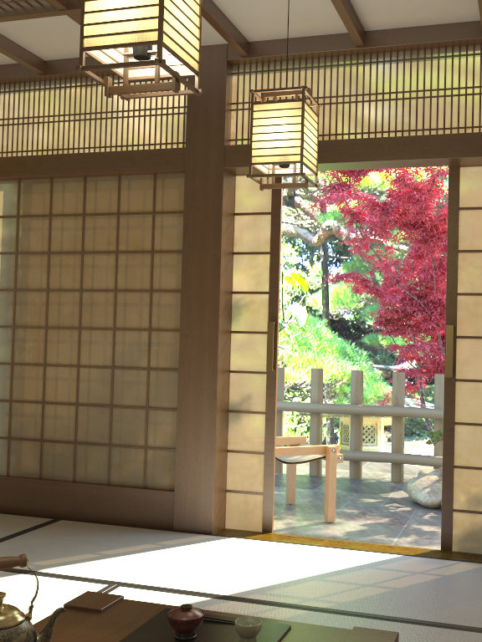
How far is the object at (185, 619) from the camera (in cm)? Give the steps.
Opposite edges: (167, 618), (204, 618)
Physical size: about 9.9 cm
Apparent size = 204 - 167 = 37 px
Focal length: about 740 px
Distance = focal length * physical size / apparent size = 740 * 9.9 / 37 = 198.0 cm
